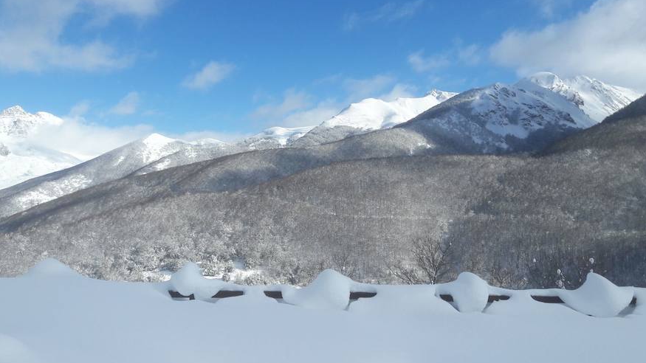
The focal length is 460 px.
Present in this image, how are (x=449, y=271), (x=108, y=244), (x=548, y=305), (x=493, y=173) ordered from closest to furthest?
(x=548, y=305)
(x=449, y=271)
(x=108, y=244)
(x=493, y=173)

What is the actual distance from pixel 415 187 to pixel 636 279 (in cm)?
3762

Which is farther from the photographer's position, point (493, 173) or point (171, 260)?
point (493, 173)

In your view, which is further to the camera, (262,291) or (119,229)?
(119,229)

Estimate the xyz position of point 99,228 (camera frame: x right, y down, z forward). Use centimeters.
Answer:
(-2581, 541, 5289)

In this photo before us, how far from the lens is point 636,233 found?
1549 inches

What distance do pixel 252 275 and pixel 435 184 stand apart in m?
38.6

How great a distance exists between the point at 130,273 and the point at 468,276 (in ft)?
121

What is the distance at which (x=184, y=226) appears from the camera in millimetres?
52057

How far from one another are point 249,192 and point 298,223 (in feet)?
54.3

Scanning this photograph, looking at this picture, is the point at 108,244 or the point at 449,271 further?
the point at 108,244

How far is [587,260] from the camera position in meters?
32.4

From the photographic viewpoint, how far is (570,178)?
61589mm

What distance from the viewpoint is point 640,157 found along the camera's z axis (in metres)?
63.2

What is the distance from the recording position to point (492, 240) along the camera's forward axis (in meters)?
44.9

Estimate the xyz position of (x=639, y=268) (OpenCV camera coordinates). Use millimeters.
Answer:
(21981, 6022, 32096)

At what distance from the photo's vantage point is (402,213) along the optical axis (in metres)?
57.4

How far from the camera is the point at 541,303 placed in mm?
5577

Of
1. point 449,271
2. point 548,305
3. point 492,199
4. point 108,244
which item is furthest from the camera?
point 492,199

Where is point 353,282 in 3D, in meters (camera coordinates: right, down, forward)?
(0.38, 1.28, 5.81)

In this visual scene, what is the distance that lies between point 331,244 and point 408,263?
8.60 metres

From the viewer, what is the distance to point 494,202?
58246 mm

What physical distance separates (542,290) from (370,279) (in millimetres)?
31288
